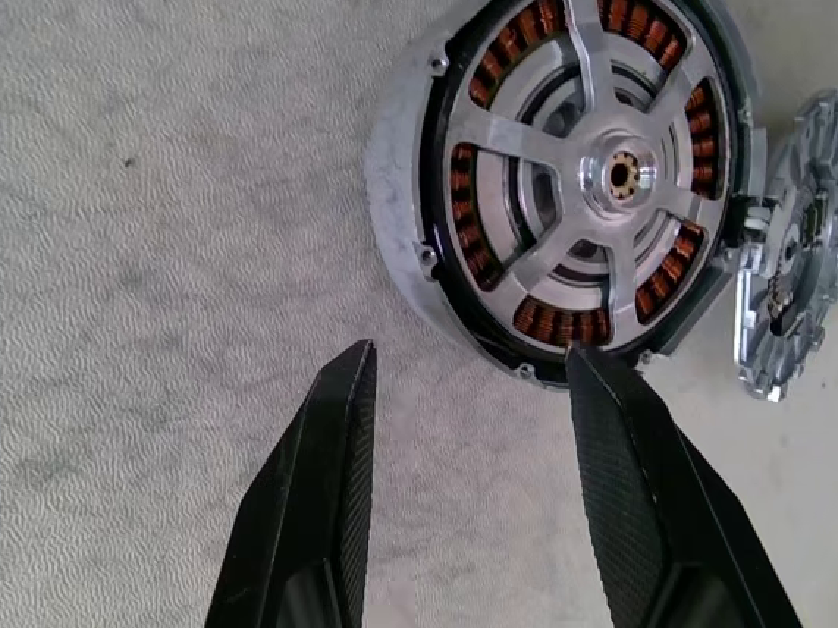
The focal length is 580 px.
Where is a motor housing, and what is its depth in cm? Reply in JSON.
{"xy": [398, 225], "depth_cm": 11.4}
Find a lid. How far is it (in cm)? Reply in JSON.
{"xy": [797, 269], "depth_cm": 18.3}
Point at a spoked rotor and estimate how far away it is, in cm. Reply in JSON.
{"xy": [592, 173], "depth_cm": 12.3}
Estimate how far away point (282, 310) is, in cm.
12.4
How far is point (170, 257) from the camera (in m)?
0.113
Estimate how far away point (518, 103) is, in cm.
11.8
